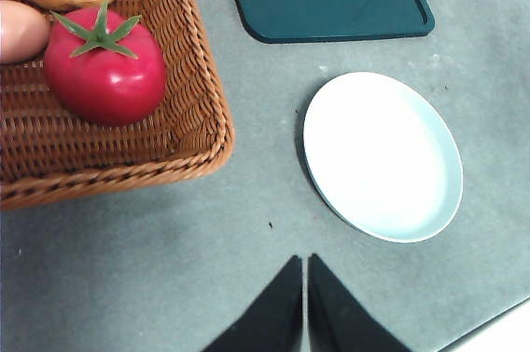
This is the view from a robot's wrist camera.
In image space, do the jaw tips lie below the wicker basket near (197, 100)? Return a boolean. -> true
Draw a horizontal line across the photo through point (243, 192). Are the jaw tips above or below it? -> below
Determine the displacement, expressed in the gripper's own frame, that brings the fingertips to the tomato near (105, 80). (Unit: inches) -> left 5.2 inches; up 1.0 inches; forward 6.9 inches
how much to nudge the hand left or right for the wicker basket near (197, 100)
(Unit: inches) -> left 3.4 inches
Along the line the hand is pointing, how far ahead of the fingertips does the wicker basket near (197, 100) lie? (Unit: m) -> about 0.224 metres
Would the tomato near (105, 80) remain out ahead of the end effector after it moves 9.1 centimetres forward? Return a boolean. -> true
